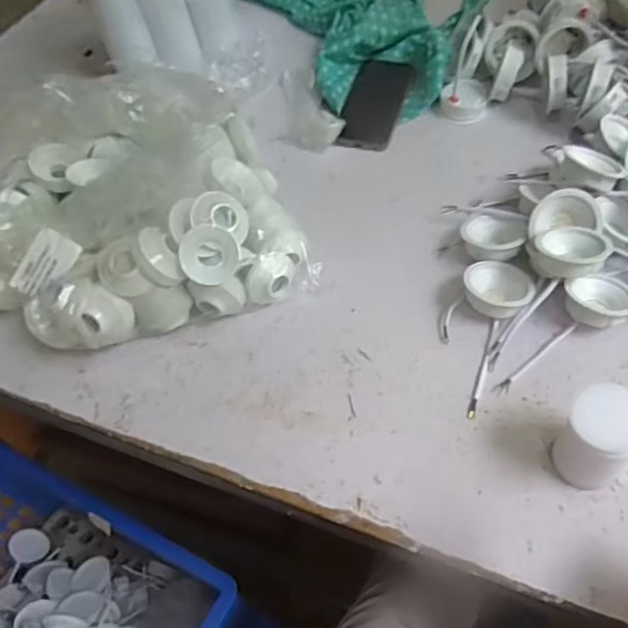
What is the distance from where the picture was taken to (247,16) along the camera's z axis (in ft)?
3.083

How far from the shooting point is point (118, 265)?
595 mm

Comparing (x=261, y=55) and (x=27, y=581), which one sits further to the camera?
(x=27, y=581)

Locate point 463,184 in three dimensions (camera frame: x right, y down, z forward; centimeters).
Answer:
(18.5, -15.5, 71.4)

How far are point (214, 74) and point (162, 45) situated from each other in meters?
0.098

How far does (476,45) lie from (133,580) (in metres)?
1.080

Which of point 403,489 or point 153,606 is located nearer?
point 403,489

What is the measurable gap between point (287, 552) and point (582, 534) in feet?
2.535

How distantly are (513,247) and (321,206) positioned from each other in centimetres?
23.4

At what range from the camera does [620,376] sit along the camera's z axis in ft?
1.704

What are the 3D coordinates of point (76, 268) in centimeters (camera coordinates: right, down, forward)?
(-23.1, -4.0, 62.1)

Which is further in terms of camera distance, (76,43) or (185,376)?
(76,43)

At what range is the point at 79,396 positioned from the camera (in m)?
0.610

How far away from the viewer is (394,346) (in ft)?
1.907

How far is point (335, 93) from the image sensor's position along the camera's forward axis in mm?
830

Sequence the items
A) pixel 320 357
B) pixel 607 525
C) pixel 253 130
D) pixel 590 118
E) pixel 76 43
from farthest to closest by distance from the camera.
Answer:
pixel 76 43, pixel 253 130, pixel 590 118, pixel 320 357, pixel 607 525

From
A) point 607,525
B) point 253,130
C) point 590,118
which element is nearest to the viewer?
point 607,525

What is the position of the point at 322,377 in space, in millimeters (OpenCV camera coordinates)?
(11, 65, 578)

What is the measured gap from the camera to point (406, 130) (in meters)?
0.779

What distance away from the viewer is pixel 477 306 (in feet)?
1.912

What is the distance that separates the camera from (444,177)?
72.5cm

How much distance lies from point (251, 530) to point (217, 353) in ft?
2.148

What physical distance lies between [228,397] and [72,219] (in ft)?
0.824
